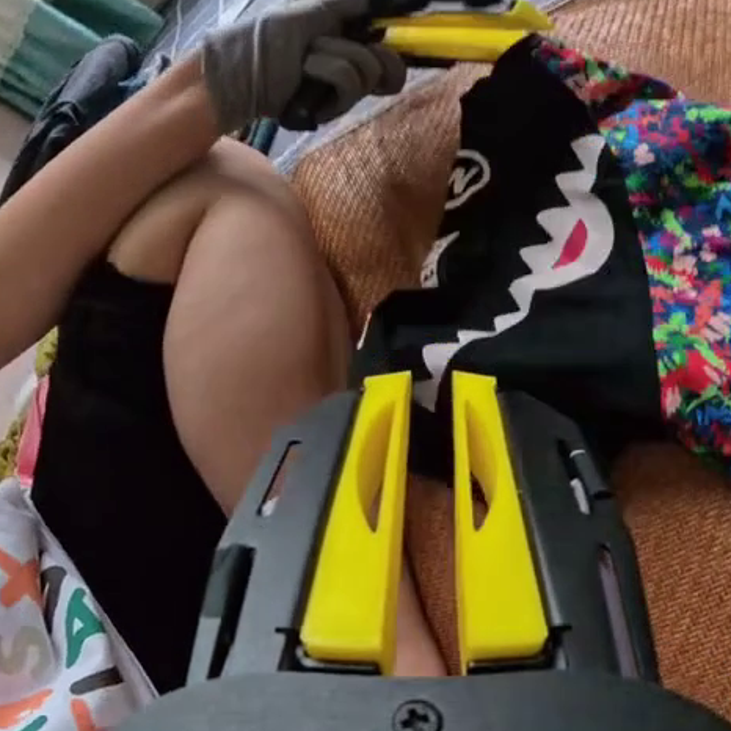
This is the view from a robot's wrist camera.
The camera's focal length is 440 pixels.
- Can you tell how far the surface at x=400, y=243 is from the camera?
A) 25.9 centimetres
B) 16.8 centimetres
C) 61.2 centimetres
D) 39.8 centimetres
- D
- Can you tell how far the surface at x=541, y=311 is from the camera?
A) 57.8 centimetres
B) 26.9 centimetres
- B
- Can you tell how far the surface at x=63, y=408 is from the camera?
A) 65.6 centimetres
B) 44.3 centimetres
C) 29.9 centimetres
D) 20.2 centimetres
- C
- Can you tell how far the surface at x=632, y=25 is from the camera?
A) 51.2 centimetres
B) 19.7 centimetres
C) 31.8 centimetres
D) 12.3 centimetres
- C
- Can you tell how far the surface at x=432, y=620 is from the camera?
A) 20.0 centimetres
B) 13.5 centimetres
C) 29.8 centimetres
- C
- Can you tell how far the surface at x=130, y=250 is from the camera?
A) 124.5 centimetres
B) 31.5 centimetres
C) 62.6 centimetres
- B
